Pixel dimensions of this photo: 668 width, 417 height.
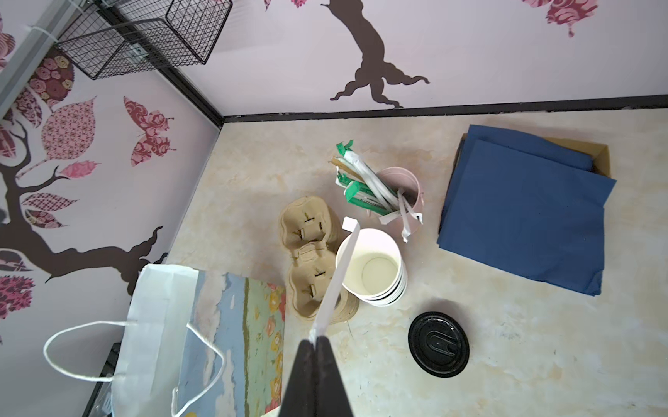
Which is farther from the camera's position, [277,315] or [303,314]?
[277,315]

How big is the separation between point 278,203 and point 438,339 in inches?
17.97

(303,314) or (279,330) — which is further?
(279,330)

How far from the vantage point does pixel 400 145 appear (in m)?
0.633

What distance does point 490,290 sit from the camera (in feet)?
1.548

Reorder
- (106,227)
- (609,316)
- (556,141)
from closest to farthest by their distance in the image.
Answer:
(609,316)
(556,141)
(106,227)

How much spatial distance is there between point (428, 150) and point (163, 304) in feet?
1.959

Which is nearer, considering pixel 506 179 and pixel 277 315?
pixel 506 179

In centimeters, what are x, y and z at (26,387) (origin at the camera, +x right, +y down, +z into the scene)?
(-70.7, 38.5, 54.7)

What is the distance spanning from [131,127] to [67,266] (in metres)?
0.365

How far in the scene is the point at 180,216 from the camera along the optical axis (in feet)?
2.786

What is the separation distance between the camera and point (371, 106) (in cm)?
71.4

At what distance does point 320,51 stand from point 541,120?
488 millimetres

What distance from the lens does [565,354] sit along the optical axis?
1.363 feet

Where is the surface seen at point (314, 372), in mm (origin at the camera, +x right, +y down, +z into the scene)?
(-6, 44, 76)

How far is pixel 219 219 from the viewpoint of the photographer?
2.409 feet

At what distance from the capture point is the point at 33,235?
1.723ft

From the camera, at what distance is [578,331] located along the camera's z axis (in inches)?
16.53

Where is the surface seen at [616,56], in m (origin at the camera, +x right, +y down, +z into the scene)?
(0.496, -0.251, 0.496)

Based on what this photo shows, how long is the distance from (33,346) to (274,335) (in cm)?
57.3

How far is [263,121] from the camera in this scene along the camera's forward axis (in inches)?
32.74

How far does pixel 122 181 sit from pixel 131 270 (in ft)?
0.803

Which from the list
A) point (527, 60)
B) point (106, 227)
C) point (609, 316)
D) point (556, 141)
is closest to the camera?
point (609, 316)
